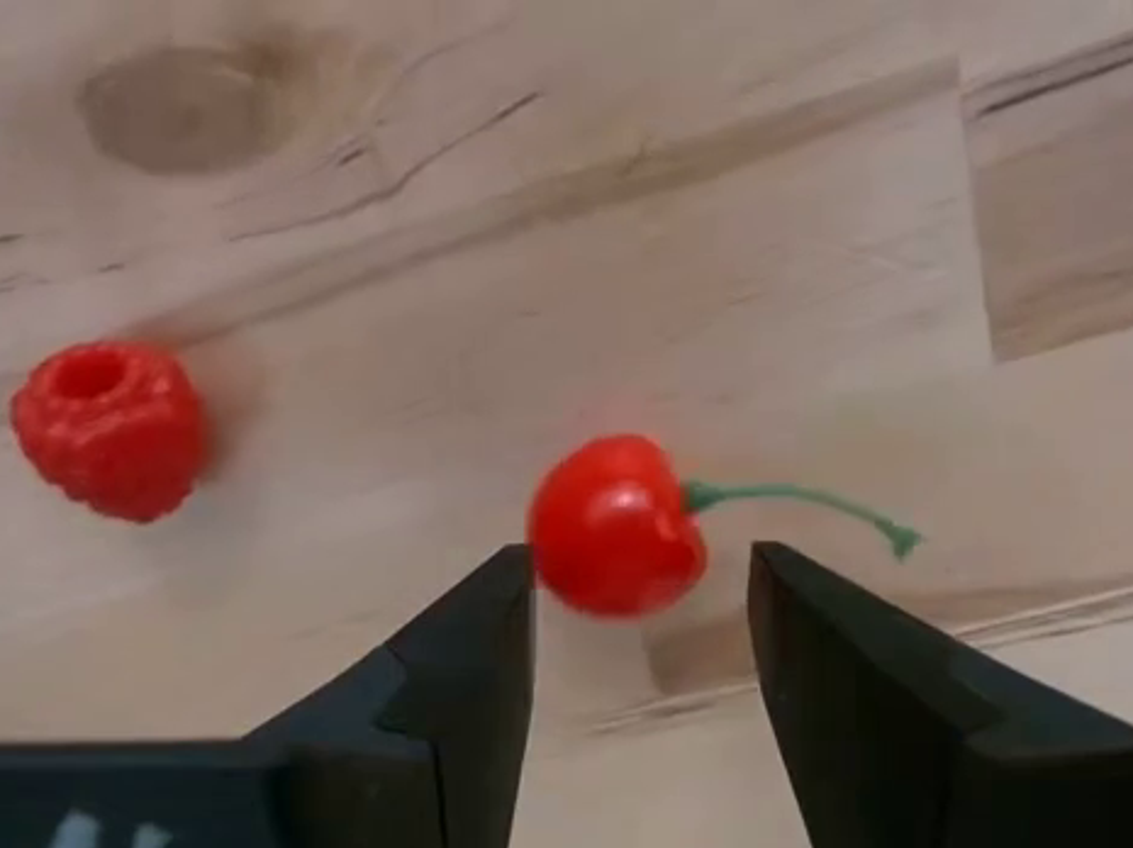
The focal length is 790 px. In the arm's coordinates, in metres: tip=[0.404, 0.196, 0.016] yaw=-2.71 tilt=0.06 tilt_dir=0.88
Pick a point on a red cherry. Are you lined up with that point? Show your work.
Red cherry: at (615, 527)
Where the gripper would land: (654, 555)
Error right in the picture ≈ -0.006 m
Error up in the picture ≈ 0.005 m
Picture right, in the arm's axes = (cos(yaw), sin(yaw)) = (cos(-2.71), sin(-2.71)) = (-0.908, -0.418)
Picture up, in the arm's axes = (-sin(yaw), cos(yaw)) = (0.418, -0.908)
Move = error right * picture right + error up * picture up = -0.006 * (-0.908, -0.418) + 0.005 * (0.418, -0.908) = (0.008, -0.002) m
Target = tip + move = (0.404, 0.196) + (0.008, -0.002) = (0.412, 0.194) m
Length of the move = sqrt(0.008^2 + (-0.002)^2) = 0.008 m
Lined up (within 0.02 m)? 0.008 < 0.02, so yes
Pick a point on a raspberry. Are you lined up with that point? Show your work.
Raspberry: at (110, 427)
Where the gripper would land: (654, 555)
Error right in the picture ≈ -0.073 m
Error up in the picture ≈ 0.021 m
Picture right, in the arm's axes = (cos(yaw), sin(yaw)) = (cos(-2.71), sin(-2.71)) = (-0.908, -0.418)
Picture up, in the arm's axes = (-sin(yaw), cos(yaw)) = (0.418, -0.908)
Move = error right * picture right + error up * picture up = -0.073 * (-0.908, -0.418) + 0.021 * (0.418, -0.908) = (0.075, 0.011) m
Target = tip + move = (0.404, 0.196) + (0.075, 0.011) = (0.479, 0.207) m
Length of the move = sqrt(0.075^2 + 0.011^2) = 0.076 m
Lined up (within 0.02 m)? 0.076 >= 0.02, so no
